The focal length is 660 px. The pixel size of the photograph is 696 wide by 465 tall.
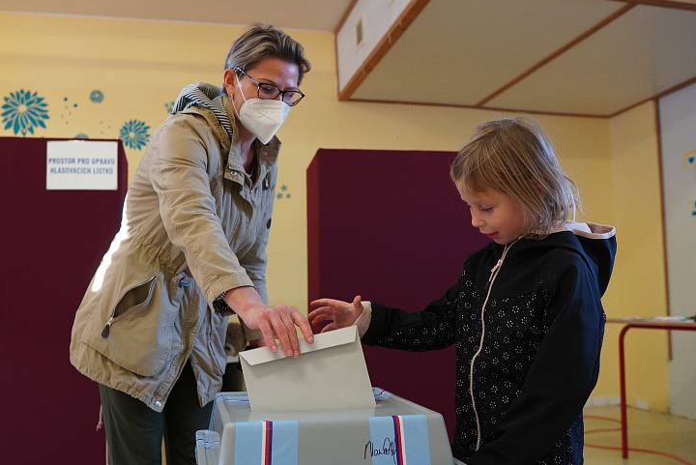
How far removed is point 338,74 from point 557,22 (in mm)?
1567

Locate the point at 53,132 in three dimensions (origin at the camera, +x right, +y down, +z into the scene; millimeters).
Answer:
(-1738, -588, 3916)

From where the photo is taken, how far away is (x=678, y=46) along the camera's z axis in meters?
3.47

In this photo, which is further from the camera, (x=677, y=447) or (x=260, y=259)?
(x=677, y=447)

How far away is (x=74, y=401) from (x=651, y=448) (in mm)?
2713

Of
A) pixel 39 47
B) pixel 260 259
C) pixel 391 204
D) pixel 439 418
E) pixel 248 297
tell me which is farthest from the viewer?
pixel 39 47

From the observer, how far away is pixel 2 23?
3.90 metres

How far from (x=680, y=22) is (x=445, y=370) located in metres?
2.22

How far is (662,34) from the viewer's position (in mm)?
3288

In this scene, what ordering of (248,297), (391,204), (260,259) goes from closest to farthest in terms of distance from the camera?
(248,297)
(260,259)
(391,204)

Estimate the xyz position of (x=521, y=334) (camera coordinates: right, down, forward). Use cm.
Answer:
(27, 16, 103)

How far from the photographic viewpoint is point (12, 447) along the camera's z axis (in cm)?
226

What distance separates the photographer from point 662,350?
4.30 metres

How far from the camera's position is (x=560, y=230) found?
42.0 inches

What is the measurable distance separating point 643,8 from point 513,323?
2470 millimetres

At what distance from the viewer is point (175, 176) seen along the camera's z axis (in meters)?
1.19

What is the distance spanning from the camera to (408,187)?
2.05 meters

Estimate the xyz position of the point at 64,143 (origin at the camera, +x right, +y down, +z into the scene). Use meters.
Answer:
(-1.00, -0.31, 2.34)

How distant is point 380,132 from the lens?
172 inches

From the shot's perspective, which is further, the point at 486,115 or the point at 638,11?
the point at 486,115

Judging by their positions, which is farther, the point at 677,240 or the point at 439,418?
the point at 677,240

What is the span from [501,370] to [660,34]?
2.86 meters

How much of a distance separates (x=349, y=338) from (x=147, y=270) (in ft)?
1.77
